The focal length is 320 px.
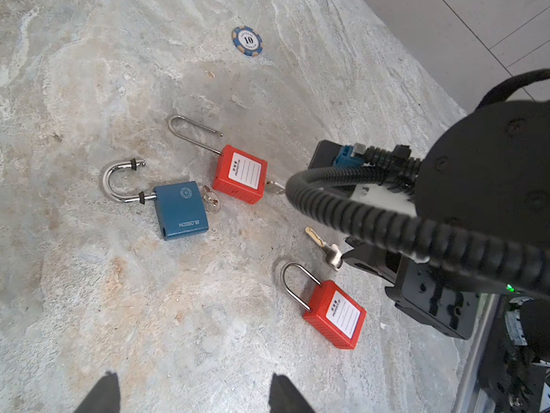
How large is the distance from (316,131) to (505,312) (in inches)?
11.63

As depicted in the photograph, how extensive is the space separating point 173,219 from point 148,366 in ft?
0.35

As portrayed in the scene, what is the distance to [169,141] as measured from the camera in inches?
11.51

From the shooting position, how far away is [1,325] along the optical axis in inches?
6.95

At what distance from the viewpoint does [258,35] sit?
404 mm

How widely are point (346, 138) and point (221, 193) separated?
0.19 metres

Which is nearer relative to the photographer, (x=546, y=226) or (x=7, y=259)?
(x=546, y=226)

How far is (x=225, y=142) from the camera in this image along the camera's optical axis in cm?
32.7

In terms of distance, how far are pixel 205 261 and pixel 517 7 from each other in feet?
1.89

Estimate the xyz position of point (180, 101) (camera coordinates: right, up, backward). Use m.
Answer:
(-0.098, 0.100, -0.313)

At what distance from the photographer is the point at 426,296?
0.800 ft

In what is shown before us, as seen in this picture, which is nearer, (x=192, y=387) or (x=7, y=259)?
(x=7, y=259)

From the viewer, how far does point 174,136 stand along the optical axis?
0.30m

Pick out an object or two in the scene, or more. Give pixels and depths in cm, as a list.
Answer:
- blue padlock [180, 209]: 25.9 cm

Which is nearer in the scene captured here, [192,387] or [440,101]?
[192,387]

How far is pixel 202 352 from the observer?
0.816 feet

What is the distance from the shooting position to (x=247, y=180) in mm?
302

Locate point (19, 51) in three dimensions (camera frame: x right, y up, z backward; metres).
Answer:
(-0.226, 0.131, -0.237)
